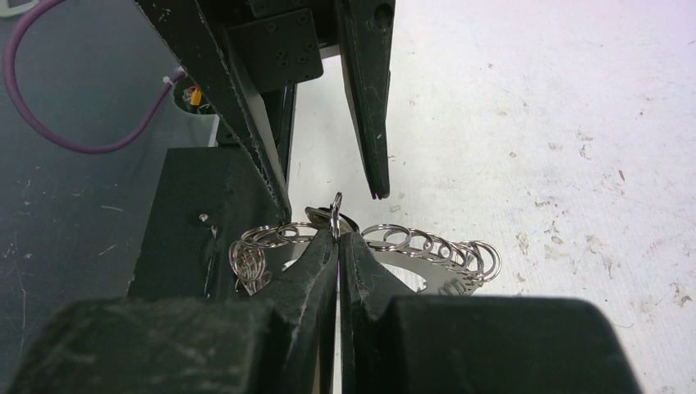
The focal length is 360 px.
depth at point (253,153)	0.154 m
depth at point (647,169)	0.368 m
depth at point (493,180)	0.366 m
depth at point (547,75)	0.437 m
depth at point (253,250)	0.174 m
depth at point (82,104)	0.434 m
